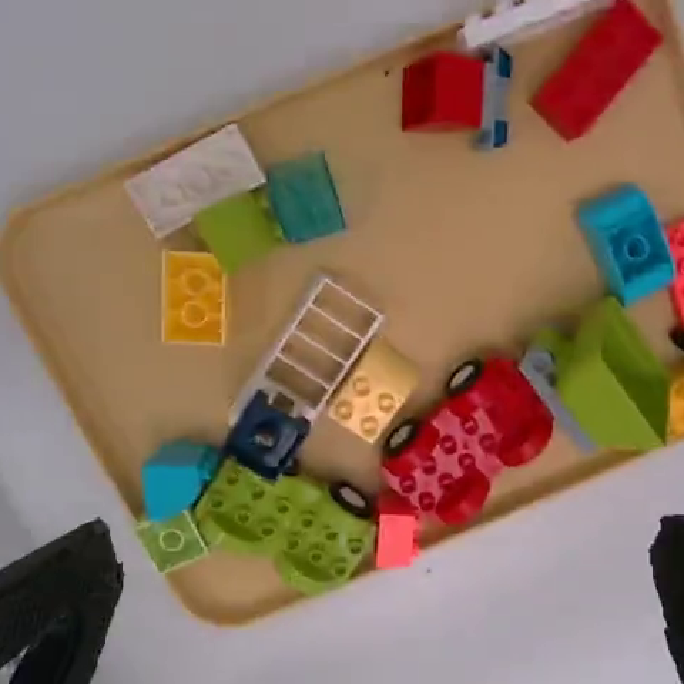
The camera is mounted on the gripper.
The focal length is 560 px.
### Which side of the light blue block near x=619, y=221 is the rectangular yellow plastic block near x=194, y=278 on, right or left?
Left

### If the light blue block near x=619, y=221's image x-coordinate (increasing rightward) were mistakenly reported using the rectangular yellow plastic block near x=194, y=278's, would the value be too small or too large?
Too small

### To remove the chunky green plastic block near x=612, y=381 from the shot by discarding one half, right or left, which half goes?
Right

